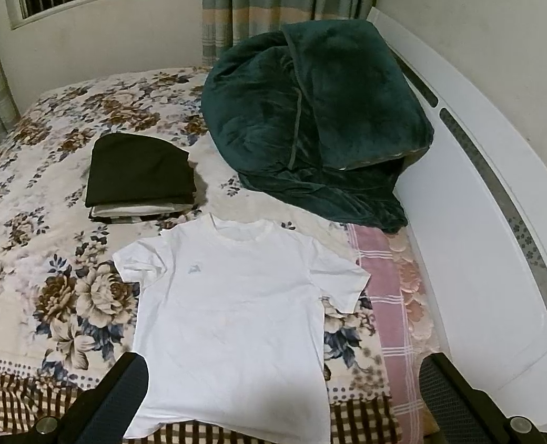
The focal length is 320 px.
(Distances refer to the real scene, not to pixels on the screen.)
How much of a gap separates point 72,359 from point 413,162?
123.4 centimetres

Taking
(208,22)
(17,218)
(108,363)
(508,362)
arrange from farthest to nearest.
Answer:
(208,22), (17,218), (108,363), (508,362)

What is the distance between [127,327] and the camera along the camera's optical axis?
751mm

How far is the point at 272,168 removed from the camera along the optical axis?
1093mm

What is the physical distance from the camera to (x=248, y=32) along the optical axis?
1.74m

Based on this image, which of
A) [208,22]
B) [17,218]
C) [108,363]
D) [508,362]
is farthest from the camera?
[208,22]

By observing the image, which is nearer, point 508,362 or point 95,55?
point 508,362

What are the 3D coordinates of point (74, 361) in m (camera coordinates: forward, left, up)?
(0.662, 0.522, -0.342)

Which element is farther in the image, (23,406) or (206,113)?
(206,113)

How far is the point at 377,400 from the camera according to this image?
63.7cm

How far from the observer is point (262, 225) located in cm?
98.9

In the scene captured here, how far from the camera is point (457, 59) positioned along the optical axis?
845 mm

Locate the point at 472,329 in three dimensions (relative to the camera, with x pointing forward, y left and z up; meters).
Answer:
(0.676, -0.508, -0.259)

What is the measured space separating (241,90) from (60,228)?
32.22 inches

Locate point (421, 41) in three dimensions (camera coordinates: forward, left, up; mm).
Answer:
(1037, -571, 735)

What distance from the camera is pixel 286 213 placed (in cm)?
104.4

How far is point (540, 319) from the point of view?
466mm

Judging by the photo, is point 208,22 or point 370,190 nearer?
point 370,190

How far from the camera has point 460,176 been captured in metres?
0.81

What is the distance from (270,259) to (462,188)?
58.5cm

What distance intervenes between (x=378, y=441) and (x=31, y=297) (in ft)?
3.40

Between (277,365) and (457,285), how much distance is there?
52.7cm

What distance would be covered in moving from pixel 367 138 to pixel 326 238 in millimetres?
366
